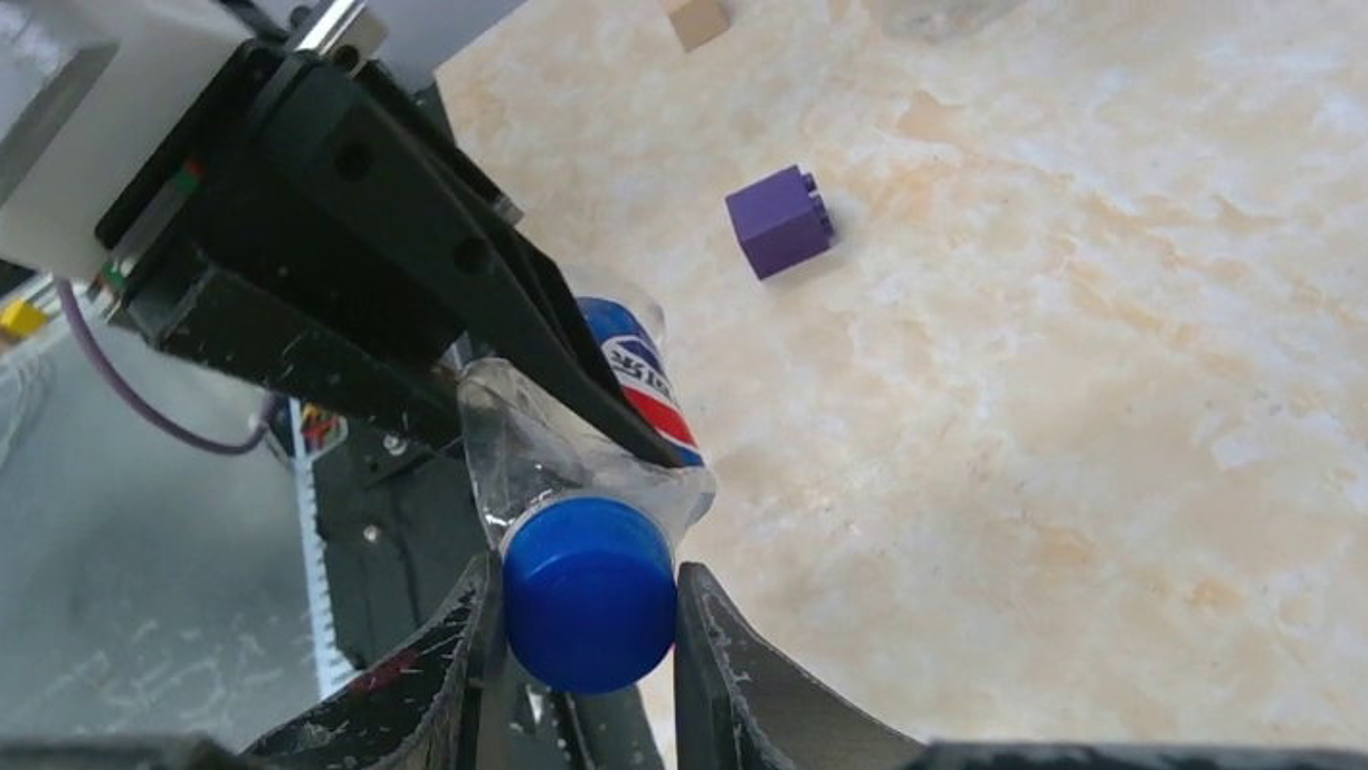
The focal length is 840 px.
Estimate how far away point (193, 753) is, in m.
0.034
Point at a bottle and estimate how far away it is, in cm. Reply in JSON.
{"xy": [591, 511], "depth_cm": 14.3}
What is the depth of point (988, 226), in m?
0.376
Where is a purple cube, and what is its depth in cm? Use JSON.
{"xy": [778, 212], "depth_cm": 39.2}
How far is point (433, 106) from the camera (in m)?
0.643
